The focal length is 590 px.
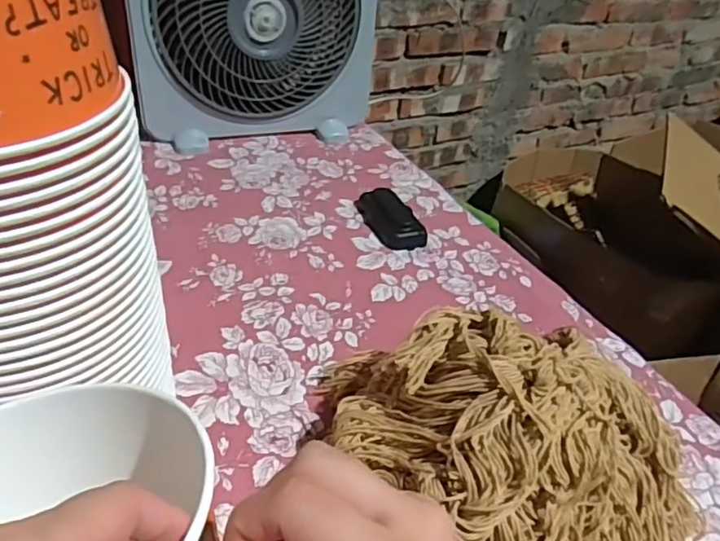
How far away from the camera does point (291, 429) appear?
461 mm

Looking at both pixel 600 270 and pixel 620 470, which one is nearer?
pixel 620 470

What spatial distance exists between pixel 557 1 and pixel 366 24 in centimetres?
69.5

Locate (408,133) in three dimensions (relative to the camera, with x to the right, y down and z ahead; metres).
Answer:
(0.106, -0.302, 1.303)

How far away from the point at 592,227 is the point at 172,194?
3.991 feet

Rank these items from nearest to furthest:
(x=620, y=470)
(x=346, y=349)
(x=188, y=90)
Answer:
(x=620, y=470) → (x=346, y=349) → (x=188, y=90)

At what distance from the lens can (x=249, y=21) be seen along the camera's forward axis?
29.26 inches

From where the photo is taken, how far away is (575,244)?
118.9 cm

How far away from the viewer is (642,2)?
4.761 ft

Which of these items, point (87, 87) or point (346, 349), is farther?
point (346, 349)

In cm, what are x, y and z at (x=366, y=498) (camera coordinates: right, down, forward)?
(0.2, 8.3, 21.5)

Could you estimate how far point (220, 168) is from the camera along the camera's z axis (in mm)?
778

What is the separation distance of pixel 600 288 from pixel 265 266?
790mm

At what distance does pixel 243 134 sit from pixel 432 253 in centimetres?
34.7

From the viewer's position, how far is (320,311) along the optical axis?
570mm

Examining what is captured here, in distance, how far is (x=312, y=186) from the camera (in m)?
0.77

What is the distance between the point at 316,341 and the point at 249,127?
1.362 ft

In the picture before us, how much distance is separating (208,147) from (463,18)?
674mm

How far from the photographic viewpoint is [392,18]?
113.6 centimetres

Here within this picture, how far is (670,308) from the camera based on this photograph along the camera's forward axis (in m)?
1.12

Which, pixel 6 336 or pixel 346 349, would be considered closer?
pixel 6 336

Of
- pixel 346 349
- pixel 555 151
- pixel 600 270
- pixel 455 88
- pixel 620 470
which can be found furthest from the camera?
pixel 555 151

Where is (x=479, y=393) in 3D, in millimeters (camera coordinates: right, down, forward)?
(76, 78, 376)
